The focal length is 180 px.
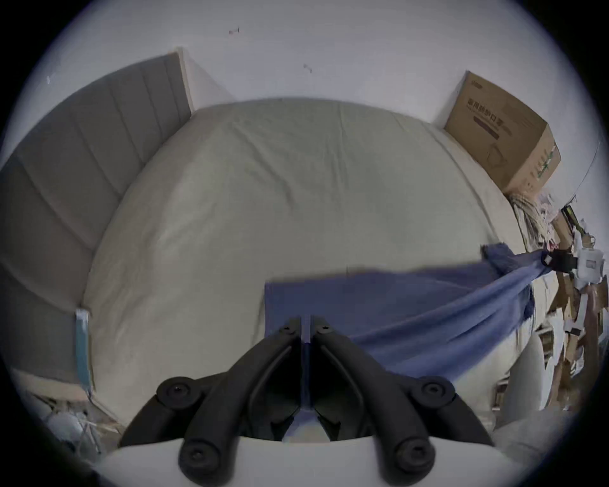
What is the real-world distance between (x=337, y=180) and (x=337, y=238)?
0.467 feet

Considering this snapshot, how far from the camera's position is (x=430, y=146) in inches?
21.35

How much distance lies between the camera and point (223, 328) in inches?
7.77

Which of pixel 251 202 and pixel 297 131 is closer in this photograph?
pixel 251 202

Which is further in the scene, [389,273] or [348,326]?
[389,273]

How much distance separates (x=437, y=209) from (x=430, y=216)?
0.137 feet

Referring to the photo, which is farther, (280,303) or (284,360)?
(280,303)

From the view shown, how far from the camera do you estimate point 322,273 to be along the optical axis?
246 millimetres

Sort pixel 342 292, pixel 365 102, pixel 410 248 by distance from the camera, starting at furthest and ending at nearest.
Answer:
pixel 365 102 → pixel 410 248 → pixel 342 292

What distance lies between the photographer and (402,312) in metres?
0.214

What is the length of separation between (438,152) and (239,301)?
2.685 ft

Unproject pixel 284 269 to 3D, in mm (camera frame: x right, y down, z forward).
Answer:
(-28, 34, 246)

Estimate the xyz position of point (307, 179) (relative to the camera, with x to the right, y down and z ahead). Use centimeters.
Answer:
(0.6, -13.0, 34.6)

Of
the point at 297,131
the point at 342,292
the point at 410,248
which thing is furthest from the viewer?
the point at 297,131

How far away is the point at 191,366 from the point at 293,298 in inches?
6.57

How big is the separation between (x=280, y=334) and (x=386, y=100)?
1.122m

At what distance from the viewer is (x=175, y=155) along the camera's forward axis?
0.398 meters

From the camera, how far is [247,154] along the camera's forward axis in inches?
15.22

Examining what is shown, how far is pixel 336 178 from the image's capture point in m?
0.353

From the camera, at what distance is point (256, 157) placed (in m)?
0.380

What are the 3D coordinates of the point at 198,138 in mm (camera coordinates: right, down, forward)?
(-341, -342, 449)

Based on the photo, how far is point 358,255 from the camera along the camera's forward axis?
26.4 centimetres

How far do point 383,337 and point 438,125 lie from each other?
4.312ft
